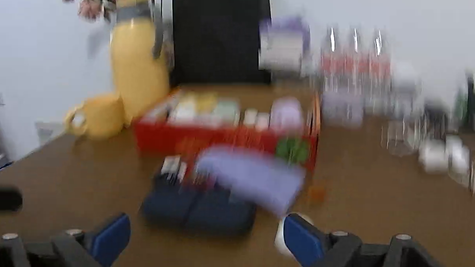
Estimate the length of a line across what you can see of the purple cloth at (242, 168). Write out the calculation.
Actual size: about 14.5 cm
Edges: (206, 150), (296, 196)
Size in the image = sqrt((296 - 206)^2 + (196 - 150)^2) = 101 px
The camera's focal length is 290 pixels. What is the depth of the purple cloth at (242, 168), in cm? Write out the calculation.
Depth = focal length * actual size / size in the image = 290 * 14.5 / 101 = 41.6 cm
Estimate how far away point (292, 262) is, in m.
0.283
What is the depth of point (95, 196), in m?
0.427
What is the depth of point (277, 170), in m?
0.413
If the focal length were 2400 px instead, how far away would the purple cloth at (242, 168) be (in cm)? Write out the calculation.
Depth = focal length * actual size / size in the image = 2400 * 14.5 / 101 = 344.6 cm
